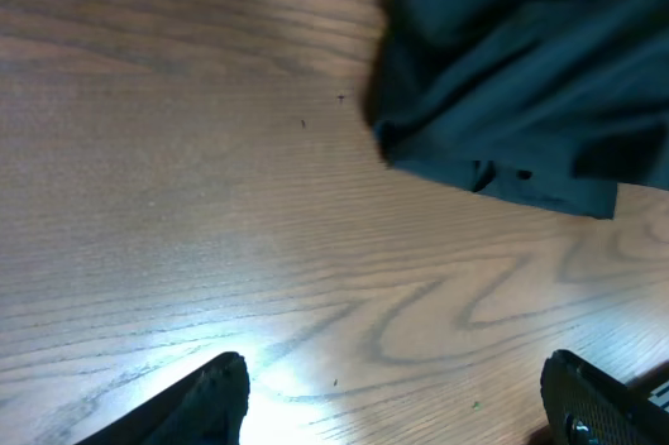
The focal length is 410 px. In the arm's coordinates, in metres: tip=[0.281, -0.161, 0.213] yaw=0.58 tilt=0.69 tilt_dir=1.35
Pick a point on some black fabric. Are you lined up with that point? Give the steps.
Black fabric: at (550, 99)
Going straight down, the gripper lands at: (234, 273)
Gap right in the picture ≈ 0.217 m
Gap up in the picture ≈ 0.135 m
Picture right, in the arm's axes = (cos(yaw), sin(yaw)) = (cos(0.58), sin(0.58)) = (0.836, 0.548)
Picture up, in the arm's axes = (-sin(yaw), cos(yaw)) = (-0.548, 0.836)
Move = gap right · picture right + gap up · picture up = 0.217 · (0.836, 0.548) + 0.135 · (-0.548, 0.836) = (0.107, 0.232) m
Target = tip + move = (0.281, -0.161) + (0.107, 0.232) = (0.388, 0.071) m
Length of the move = √(0.107² + 0.232²) = 0.255 m
Lined up (within 0.02 m)? 0.255 ≥ 0.02, so no
